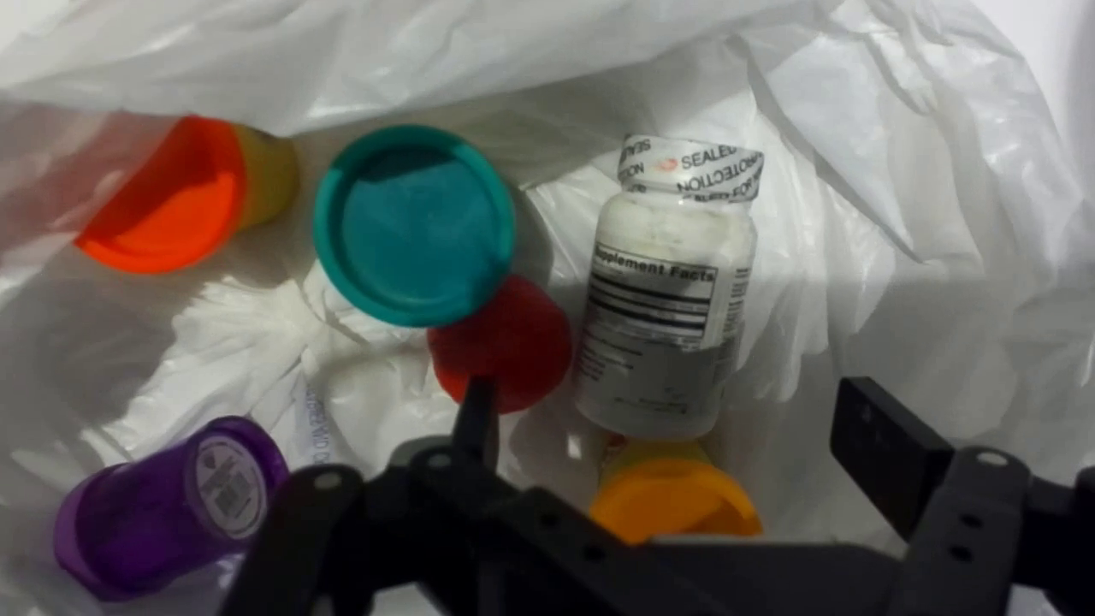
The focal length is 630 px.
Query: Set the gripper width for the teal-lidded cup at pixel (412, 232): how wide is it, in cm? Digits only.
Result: 5.0
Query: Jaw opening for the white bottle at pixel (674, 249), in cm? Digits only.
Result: 4.3
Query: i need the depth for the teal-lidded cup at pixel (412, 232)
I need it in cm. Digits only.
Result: 16.2
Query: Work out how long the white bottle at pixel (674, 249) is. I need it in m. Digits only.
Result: 0.082
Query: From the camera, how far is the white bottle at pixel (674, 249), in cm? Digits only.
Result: 16.4
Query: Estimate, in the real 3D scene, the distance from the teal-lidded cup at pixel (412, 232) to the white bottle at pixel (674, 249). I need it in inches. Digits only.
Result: 2.7
